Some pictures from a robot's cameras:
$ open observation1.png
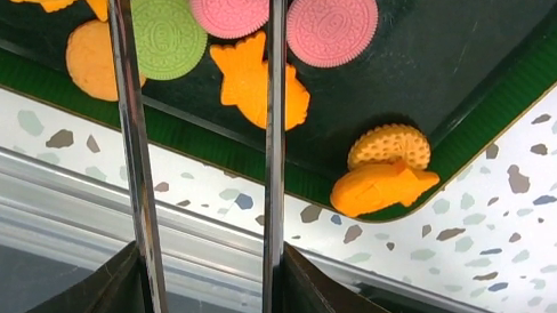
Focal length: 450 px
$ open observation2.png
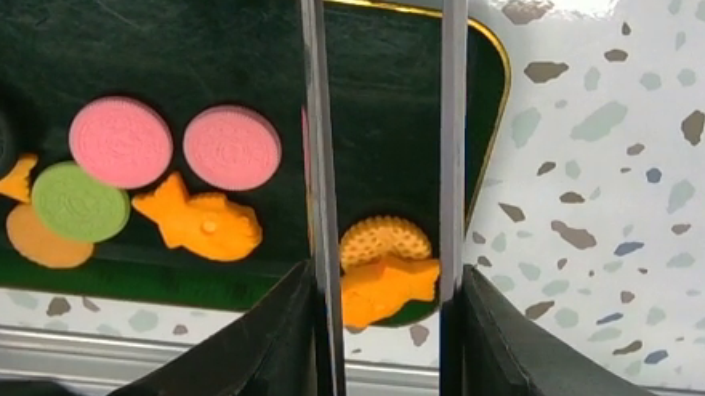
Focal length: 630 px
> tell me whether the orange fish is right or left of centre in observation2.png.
left
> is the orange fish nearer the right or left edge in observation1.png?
right
